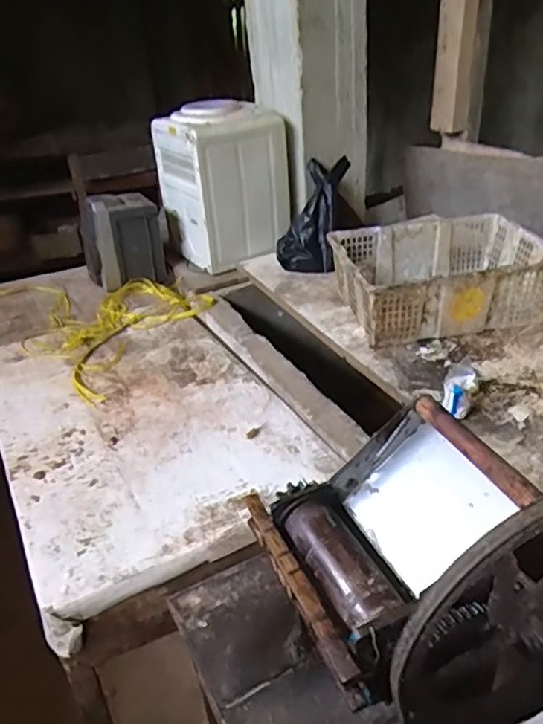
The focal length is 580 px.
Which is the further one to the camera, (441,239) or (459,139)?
(459,139)

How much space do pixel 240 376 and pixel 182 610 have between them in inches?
24.16

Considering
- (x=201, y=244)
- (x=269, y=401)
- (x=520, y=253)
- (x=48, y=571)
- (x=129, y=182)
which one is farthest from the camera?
(x=129, y=182)

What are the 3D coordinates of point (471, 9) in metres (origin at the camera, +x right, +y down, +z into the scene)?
(0.591, -1.044, 1.712)

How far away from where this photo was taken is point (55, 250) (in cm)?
272.4

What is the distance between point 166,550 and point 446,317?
2.575 feet

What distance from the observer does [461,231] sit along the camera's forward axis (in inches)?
60.54

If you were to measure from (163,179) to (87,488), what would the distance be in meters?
1.152

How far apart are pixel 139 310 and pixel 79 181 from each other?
1403 mm

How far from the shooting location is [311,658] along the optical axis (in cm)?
71.3

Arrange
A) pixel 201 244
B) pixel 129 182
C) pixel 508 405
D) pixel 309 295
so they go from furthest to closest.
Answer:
pixel 129 182, pixel 201 244, pixel 309 295, pixel 508 405

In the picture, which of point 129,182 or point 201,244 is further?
point 129,182

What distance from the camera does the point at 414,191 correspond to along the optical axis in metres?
2.044

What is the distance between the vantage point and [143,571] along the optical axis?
2.855 feet

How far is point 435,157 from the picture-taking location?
197.2 cm

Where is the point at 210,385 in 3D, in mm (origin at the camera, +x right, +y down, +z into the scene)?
(-136, 53, 1298)

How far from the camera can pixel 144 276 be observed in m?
1.800

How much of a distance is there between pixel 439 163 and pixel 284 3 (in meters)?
0.732

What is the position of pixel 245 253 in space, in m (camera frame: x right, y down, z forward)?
(-0.077, -0.324, 1.732)

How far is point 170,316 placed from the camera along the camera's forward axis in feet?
5.254

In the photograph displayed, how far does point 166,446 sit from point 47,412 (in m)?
0.308

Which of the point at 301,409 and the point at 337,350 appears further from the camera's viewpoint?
the point at 337,350

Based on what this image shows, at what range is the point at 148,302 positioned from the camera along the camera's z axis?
1.682 m
